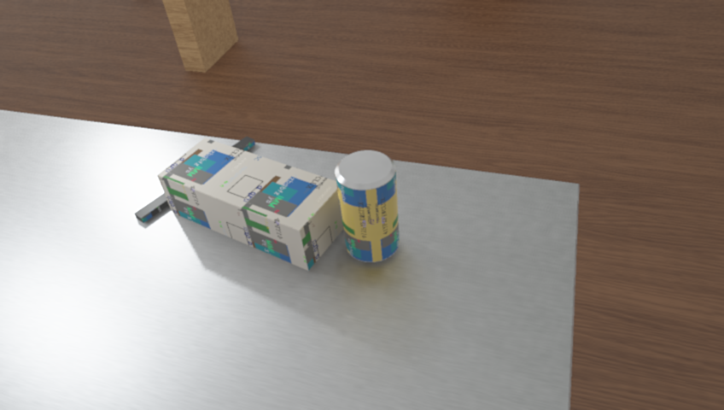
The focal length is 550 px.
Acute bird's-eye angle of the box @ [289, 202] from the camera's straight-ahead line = 55 degrees
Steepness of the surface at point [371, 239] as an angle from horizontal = 90 degrees
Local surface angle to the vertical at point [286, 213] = 90 degrees
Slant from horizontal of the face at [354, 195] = 90 degrees
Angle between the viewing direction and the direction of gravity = 48 degrees
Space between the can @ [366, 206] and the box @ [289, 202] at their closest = 1.3 centimetres
